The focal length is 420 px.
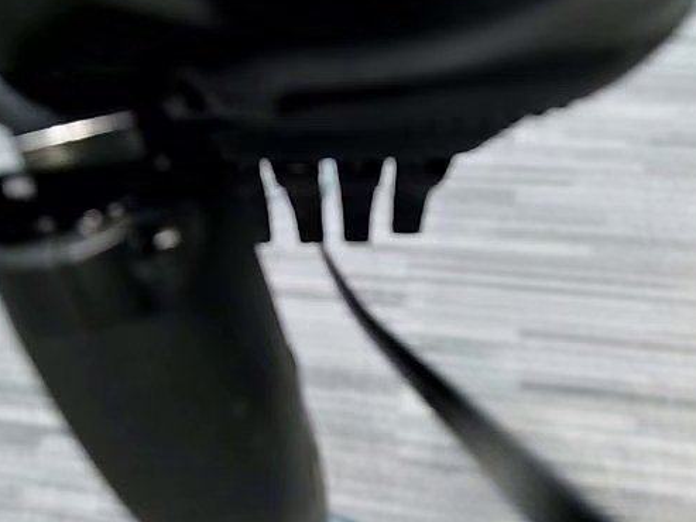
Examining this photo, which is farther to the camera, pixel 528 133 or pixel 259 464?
pixel 528 133

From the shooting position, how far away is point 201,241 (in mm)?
65

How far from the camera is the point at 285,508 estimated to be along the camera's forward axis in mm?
94

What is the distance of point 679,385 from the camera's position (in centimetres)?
58.9

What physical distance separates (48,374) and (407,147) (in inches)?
2.57

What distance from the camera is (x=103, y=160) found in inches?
2.35

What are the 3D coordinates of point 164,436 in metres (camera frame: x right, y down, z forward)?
(-0.031, 0.030, 0.074)

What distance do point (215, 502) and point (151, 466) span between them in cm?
1.6

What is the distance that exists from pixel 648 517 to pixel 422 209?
0.64m

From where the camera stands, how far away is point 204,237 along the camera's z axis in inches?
2.59

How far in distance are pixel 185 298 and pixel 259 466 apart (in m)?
0.04

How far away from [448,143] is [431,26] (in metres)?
0.02

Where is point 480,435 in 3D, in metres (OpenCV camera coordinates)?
(0.028, 0.037, 0.092)

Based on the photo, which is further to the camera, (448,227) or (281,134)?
(448,227)

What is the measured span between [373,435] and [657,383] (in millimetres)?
402

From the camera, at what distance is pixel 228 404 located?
0.248 feet

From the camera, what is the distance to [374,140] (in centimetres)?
6.4

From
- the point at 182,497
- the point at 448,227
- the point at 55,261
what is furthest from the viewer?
the point at 448,227

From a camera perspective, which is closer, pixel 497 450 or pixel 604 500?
pixel 497 450

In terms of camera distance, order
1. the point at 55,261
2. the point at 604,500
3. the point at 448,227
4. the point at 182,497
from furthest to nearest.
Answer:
1. the point at 448,227
2. the point at 604,500
3. the point at 182,497
4. the point at 55,261

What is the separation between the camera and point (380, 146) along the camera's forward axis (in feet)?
0.21

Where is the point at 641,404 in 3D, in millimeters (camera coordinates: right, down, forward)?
(403, 196, 585)

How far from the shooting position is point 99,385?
6.7 cm
